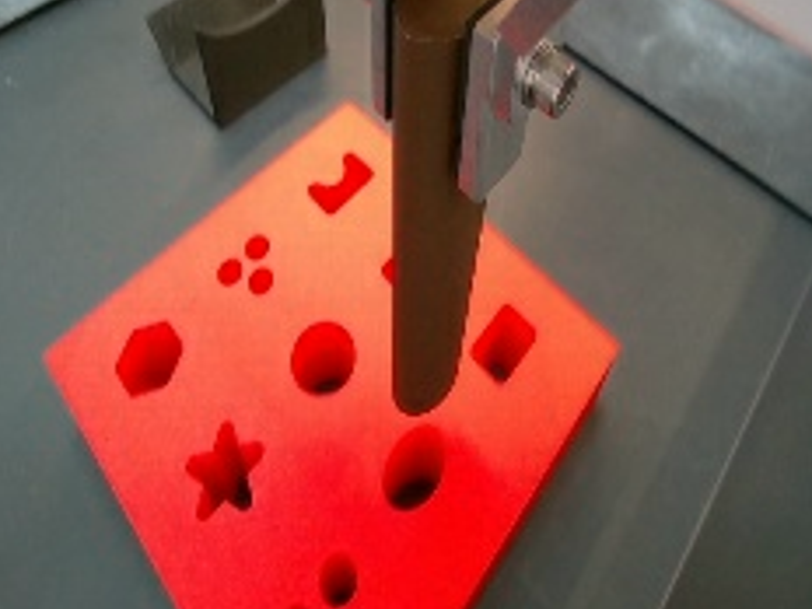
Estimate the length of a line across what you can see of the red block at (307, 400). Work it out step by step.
Actual size ≈ 22.4 cm
Edges: (164, 257), (484, 576)
Size in the image = √((484 − 164)² + (576 − 257)²) = 452 px
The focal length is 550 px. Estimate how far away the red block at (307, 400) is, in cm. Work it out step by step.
Distance = focal length × actual size ÷ size in the image = 550 × 22.4 ÷ 452 = 27.3 cm
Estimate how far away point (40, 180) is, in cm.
42.5
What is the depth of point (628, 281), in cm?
39.0
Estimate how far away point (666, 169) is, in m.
0.447
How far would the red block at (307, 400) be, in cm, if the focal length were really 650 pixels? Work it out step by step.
Distance = focal length × actual size ÷ size in the image = 650 × 22.4 ÷ 452 = 32.2 cm
